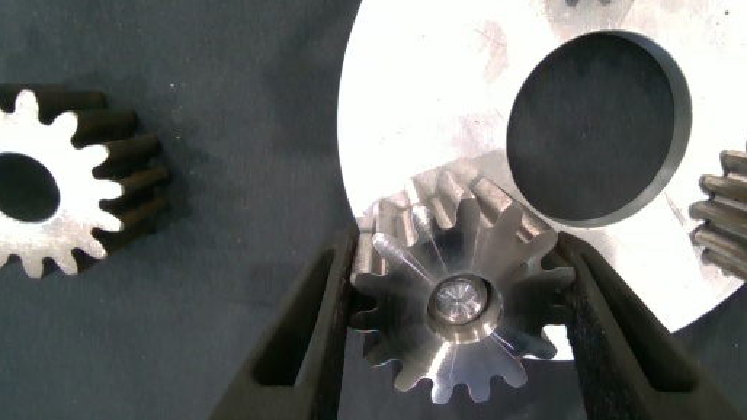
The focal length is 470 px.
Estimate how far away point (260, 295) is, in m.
0.137
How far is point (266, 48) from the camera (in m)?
0.115
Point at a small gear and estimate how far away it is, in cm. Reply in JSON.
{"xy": [54, 176], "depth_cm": 9.8}
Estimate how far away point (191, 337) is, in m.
0.140
